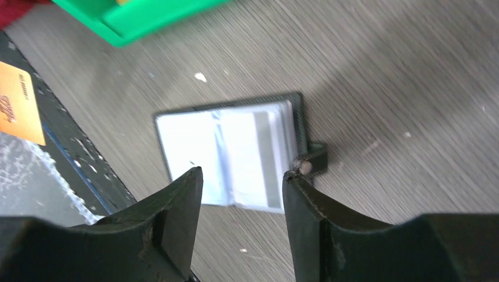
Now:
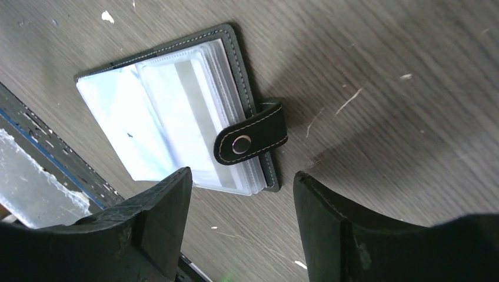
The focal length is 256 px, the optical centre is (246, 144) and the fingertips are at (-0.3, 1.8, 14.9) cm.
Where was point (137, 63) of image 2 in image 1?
[218, 109]
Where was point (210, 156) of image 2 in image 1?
[264, 182]
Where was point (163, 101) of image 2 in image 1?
[233, 138]
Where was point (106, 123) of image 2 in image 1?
[171, 152]
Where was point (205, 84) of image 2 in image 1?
[274, 130]
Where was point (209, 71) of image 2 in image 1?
[280, 121]
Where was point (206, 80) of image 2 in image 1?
[276, 127]
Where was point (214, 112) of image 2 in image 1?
[277, 150]
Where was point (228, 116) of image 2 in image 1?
[288, 154]
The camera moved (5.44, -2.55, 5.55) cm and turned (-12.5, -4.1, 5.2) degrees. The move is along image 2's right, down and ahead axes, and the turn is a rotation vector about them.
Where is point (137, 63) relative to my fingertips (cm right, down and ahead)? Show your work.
Match in image 1: (218, 109)
Lens distortion: small
With the camera's turn undone = (218, 109) rotated by (12.5, 4.1, -5.2) degrees = (230, 52)
Disparity in x = 230 - 137 = 93 px
Pixels from centre = 230 - 246 = -16 px
Depth = (focal length * move right - pixels from centre * move ahead) / disparity = (256 * 5.44 - (-16) * 5.55) / 93 = (1392.64 - (-88.8)) / 93 = 1481.44 / 93 = 15.9 cm
Right of the camera = (x - centre x) * depth / focal length = (137 - 246) * 15.9 / 256 = -6.8 cm
Down from the camera = (y - centre y) * depth / focal length = (63 - 144) * 15.9 / 256 = -5.0 cm
Offset = (right, down, depth) - fingertips = (-6.8, -5.0, 15.9) - (-0.3, 1.8, 14.9) = (-6.5, -6.8, 1.0) cm
If I closed now, would that point be between the fingertips? no
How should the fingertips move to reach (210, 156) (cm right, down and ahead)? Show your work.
Match in image 1: (264, 182)
Lens distortion: small
With the camera's turn undone = (264, 182) rotated by (12.5, 4.1, -5.2) degrees = (283, 123)
Disparity in x = 283 - 210 = 73 px
Pixels from centre = 283 - 246 = 37 px
Depth = (focal length * move right - pixels from centre * move ahead) / disparity = (256 * 5.44 - 37 * 5.55) / 73 = (1392.64 - 205.35) / 73 = 1187.29 / 73 = 16.3 cm
Right of the camera = (x - centre x) * depth / focal length = (210 - 246) * 16.3 / 256 = -2.3 cm
Down from the camera = (y - centre y) * depth / focal length = (156 - 144) * 16.3 / 256 = 0.8 cm
Offset = (right, down, depth) - fingertips = (-2.3, 0.8, 16.3) - (-0.3, 1.8, 14.9) = (-2.0, -1.0, 1.4) cm
If I closed now, would that point be between the fingertips? no
